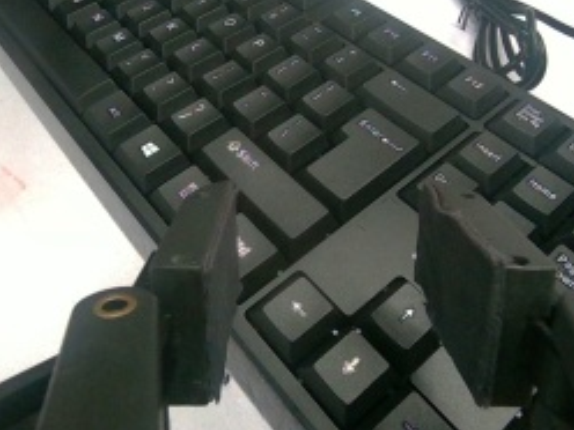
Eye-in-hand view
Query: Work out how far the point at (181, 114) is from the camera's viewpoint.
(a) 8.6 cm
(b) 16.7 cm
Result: b
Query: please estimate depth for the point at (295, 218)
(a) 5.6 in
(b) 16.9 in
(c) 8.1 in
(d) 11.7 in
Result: a
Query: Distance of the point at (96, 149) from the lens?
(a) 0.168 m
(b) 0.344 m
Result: a
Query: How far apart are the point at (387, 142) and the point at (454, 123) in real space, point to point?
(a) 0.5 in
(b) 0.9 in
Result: b
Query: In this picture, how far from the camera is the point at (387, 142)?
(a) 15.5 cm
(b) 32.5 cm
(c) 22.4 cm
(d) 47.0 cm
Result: a
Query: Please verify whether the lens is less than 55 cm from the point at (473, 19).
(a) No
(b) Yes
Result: b
